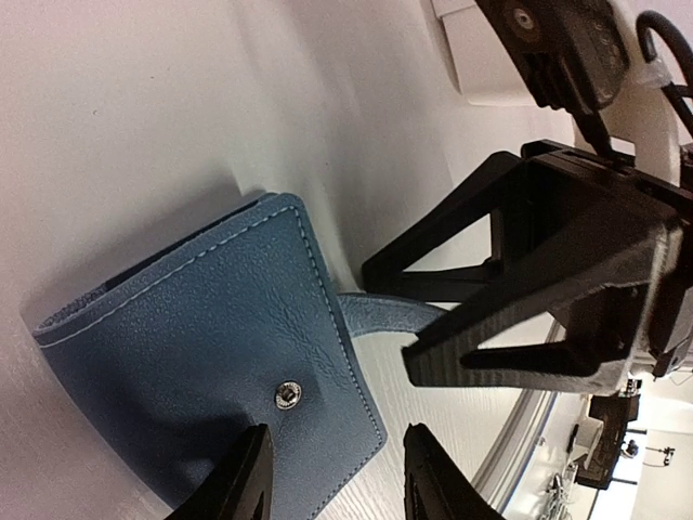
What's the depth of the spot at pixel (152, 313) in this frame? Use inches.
3.0in

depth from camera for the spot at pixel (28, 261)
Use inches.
2.6in

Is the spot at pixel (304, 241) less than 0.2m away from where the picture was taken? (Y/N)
Y

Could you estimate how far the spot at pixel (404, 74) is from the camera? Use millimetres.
166mm

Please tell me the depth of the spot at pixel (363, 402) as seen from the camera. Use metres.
0.121m

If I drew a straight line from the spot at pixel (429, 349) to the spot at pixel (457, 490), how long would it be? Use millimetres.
40mm

